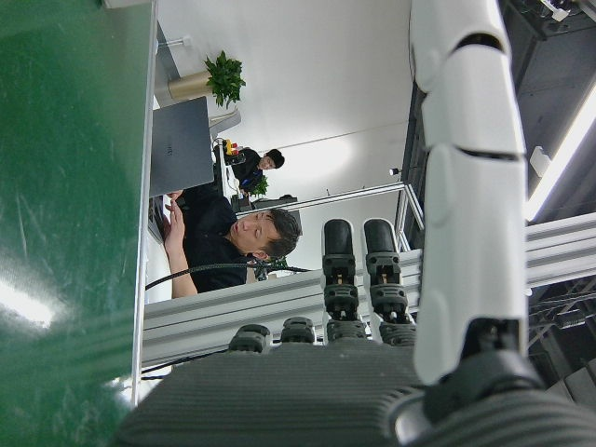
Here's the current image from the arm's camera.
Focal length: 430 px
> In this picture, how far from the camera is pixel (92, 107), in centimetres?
31.1
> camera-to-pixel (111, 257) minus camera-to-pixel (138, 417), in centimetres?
21.9
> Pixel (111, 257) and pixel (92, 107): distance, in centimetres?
11.0
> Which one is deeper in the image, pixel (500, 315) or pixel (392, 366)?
pixel (392, 366)
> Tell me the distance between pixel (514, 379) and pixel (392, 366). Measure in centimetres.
2.8
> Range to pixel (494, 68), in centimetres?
7.5
